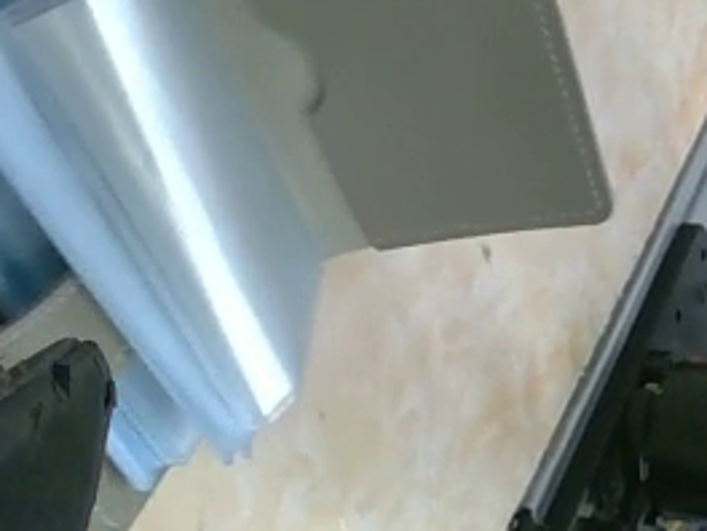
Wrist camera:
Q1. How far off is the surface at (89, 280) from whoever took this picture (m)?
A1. 0.20m

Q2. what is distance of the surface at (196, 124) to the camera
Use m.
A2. 0.21m

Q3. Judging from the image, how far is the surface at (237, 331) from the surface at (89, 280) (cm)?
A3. 3cm

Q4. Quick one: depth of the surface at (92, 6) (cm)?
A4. 19cm

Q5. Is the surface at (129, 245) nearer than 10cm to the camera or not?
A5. no

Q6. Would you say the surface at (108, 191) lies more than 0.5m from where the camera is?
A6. no

